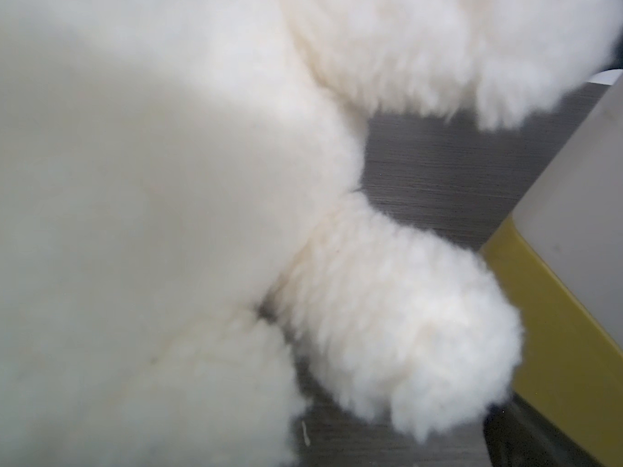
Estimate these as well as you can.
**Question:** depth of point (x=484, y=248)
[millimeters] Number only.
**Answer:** 142

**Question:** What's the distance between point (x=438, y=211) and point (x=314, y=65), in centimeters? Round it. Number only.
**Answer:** 19

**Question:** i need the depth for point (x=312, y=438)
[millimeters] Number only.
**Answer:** 138

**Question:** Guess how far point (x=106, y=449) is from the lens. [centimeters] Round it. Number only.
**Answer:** 5

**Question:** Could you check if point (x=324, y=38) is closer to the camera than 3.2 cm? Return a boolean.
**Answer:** False

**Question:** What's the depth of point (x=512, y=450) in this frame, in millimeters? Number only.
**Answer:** 77

